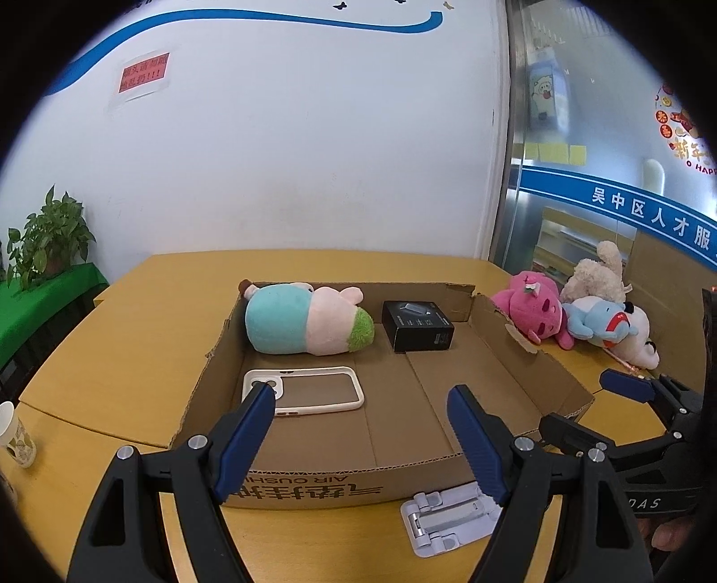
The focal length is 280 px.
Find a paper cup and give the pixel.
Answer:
[14, 437]

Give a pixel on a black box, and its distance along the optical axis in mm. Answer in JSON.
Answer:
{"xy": [416, 324], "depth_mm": 420}

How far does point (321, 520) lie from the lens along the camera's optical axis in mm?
194

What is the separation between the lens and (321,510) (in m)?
0.20

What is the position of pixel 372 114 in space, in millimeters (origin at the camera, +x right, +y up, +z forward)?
(39, 653, 751)

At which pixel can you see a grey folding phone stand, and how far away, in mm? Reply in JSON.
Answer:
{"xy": [448, 515], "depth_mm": 185}

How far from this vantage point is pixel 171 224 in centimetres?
78.6

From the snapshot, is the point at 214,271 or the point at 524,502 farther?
the point at 214,271

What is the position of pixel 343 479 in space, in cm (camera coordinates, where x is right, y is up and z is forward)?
(-1.2, -12.0, 16.8)

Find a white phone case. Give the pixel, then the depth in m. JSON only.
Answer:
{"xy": [304, 390], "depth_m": 0.335}

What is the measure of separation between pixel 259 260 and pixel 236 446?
795 millimetres

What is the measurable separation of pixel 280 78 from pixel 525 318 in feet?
3.24

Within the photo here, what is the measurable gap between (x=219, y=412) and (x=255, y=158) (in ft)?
2.65

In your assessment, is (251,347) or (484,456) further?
(251,347)

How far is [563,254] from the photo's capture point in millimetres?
750

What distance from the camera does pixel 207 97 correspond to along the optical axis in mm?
601

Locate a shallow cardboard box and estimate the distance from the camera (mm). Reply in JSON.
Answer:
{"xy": [313, 486], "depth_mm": 169}

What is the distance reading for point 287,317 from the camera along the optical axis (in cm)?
35.3

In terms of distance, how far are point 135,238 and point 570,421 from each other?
1.22 metres

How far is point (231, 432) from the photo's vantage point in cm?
7.7

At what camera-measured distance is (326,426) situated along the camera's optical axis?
0.951ft

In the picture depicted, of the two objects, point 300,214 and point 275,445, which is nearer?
point 275,445
